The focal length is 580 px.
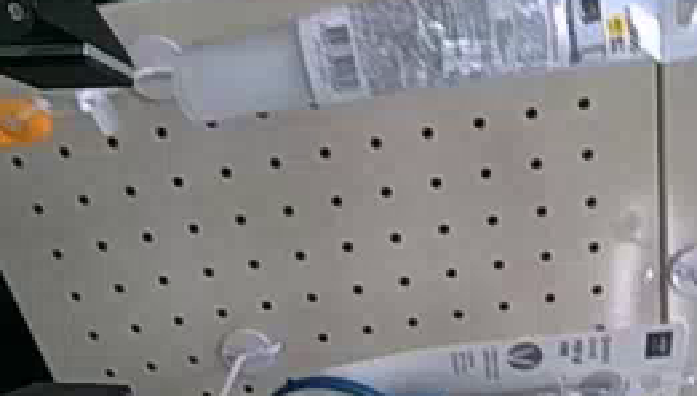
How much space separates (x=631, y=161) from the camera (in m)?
0.321

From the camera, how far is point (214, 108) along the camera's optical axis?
234 millimetres

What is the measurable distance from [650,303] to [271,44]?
27.9 cm

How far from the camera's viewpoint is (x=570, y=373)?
26.8cm

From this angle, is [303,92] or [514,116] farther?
[514,116]

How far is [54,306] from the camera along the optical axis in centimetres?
37.1

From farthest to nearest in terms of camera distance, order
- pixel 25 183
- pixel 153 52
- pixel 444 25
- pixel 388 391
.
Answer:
1. pixel 25 183
2. pixel 153 52
3. pixel 388 391
4. pixel 444 25

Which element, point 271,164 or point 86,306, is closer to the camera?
point 271,164

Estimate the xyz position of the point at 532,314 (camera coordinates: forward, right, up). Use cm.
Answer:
(35.3, 11.6, -7.3)

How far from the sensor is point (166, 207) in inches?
13.59

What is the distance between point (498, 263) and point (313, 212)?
11.6 cm

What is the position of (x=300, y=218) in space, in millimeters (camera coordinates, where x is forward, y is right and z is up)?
(342, -28, -12)

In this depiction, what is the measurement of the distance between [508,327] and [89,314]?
0.871 ft

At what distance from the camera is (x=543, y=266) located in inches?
13.48

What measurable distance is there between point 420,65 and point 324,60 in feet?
0.119

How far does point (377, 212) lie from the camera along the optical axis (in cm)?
33.8

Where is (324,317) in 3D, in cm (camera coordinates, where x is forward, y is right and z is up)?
(36.1, -1.5, -7.5)

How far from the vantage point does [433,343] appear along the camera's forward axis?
36.3 centimetres

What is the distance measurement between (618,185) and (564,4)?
154 millimetres

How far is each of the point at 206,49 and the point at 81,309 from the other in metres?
0.220

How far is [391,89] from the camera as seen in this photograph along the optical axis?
0.227 meters

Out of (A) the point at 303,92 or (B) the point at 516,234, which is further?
(B) the point at 516,234

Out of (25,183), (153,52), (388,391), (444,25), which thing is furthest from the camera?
(25,183)
